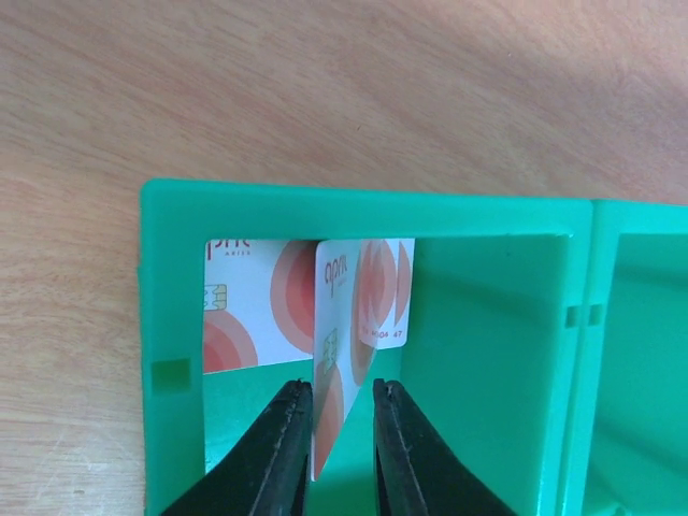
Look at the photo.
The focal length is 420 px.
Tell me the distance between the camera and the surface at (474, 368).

The camera depth at the surface at (474, 368) is 15.5 cm.

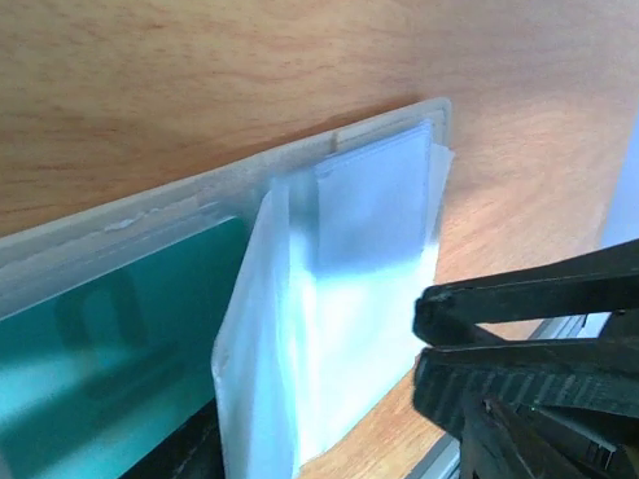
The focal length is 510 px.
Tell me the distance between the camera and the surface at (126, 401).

The camera depth at the surface at (126, 401) is 10.3 cm.

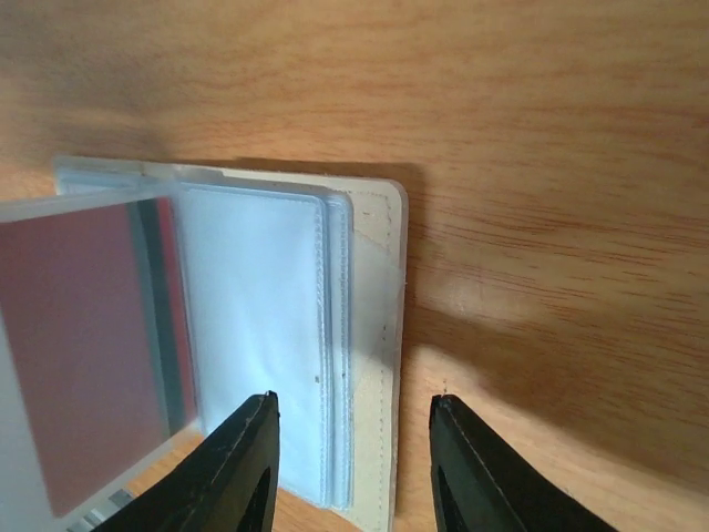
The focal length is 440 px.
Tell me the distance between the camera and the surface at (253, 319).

The camera depth at the surface at (253, 319) is 12.8 cm.

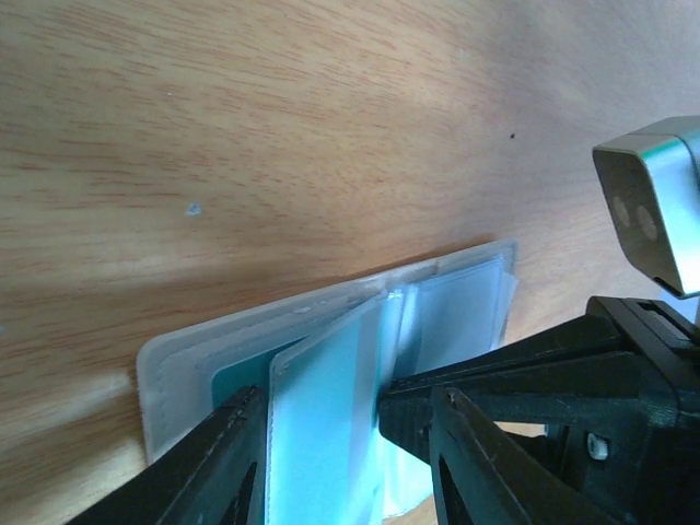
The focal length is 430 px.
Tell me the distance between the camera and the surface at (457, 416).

The camera depth at the surface at (457, 416) is 7.9 cm.

